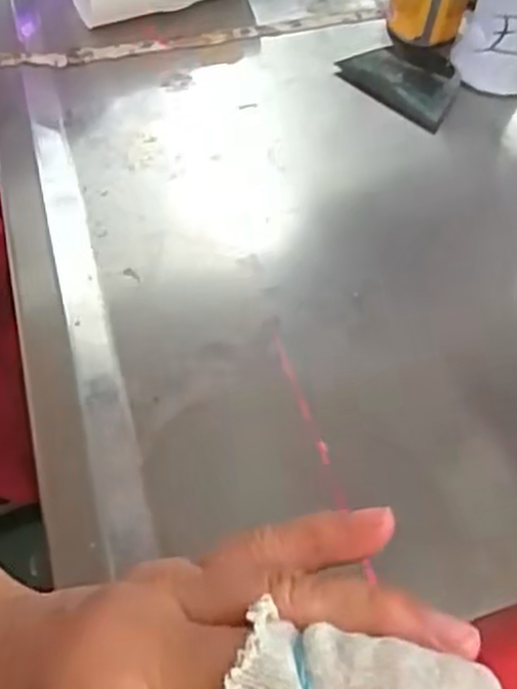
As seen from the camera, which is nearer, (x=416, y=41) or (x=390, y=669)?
(x=390, y=669)

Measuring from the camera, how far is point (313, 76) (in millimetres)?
524

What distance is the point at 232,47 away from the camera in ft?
1.781

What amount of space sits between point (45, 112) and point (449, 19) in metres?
0.282

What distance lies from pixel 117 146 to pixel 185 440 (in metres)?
0.188

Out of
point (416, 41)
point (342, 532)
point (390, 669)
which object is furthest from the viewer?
point (416, 41)

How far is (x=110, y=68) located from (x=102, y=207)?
0.443 ft

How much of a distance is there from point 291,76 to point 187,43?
81mm

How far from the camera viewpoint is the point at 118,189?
0.457 m

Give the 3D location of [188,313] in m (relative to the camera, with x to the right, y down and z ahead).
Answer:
(-0.037, -0.018, 0.421)

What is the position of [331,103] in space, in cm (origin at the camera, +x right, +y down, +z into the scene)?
(4.9, -16.1, 51.3)

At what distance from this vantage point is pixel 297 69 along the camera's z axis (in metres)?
0.527

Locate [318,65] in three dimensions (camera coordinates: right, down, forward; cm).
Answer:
(4.2, -19.3, 52.9)

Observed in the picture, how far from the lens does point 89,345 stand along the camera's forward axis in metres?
0.403

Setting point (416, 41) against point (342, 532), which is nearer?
point (342, 532)

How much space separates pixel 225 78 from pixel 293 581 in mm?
387

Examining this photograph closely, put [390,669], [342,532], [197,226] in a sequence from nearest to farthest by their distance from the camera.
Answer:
[390,669], [342,532], [197,226]

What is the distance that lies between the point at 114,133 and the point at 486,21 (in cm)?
24.8

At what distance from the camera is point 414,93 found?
50.9 cm

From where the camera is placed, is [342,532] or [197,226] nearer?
[342,532]

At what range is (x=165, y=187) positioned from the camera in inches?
18.19

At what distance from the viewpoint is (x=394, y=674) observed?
0.196 m

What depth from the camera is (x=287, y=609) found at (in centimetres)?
21.5
